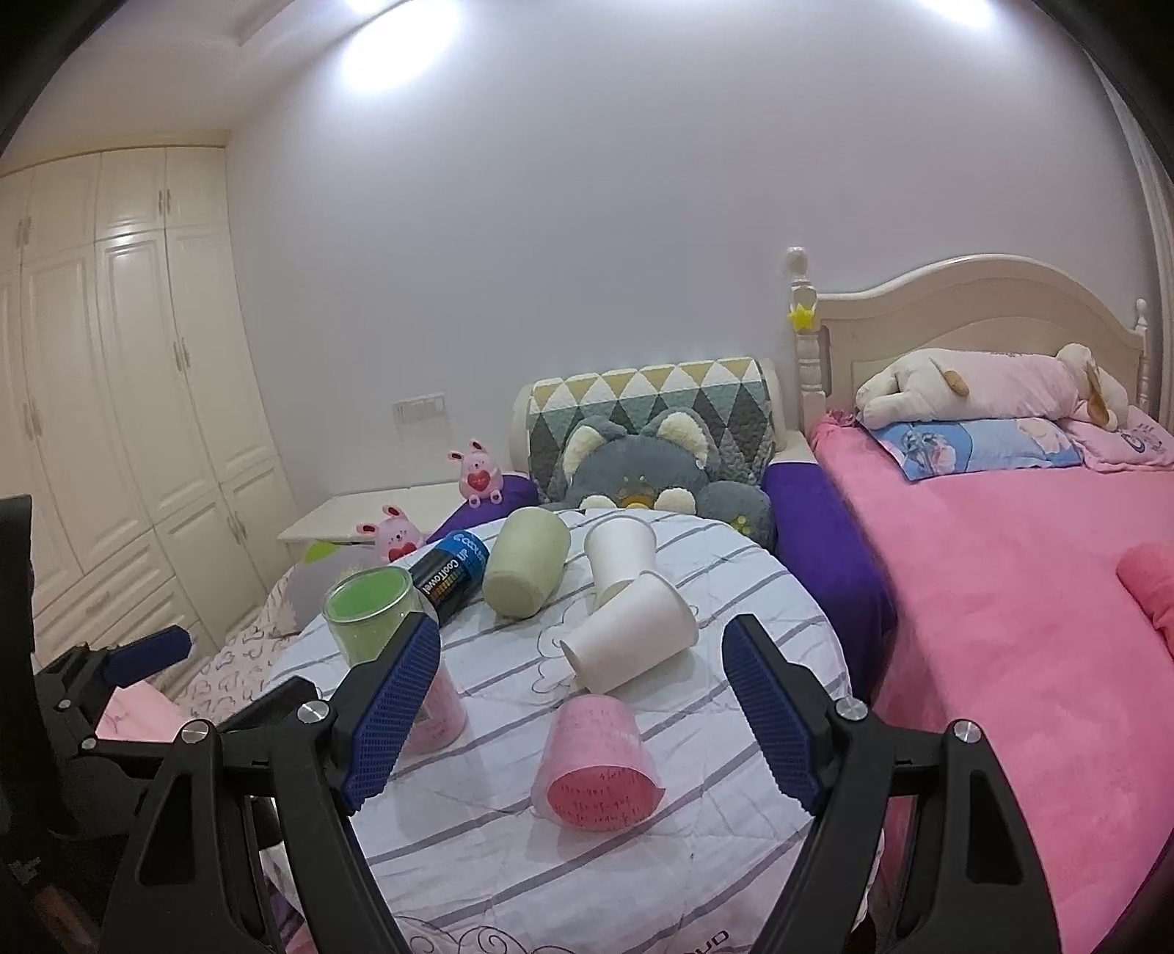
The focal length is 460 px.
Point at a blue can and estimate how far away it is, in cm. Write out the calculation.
Pixel: (448, 577)
Edge pixels: (432, 548), (472, 595)
Size in pixels = sqrt((472 - 432)**2 + (595 - 548)**2) = 62 px
Physical size ~ 6.5 cm
Distance from the camera = focal length * physical size / size in pixels = 460 * 6.5 / 62 = 48.2 cm
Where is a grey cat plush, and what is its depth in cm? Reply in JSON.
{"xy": [646, 463], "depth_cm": 103.1}
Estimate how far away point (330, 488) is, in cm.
180.3
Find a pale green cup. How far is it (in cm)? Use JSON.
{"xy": [525, 569], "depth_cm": 41.8}
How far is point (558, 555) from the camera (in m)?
0.46
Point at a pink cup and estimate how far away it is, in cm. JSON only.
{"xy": [599, 764], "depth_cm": 20.0}
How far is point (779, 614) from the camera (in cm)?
35.4
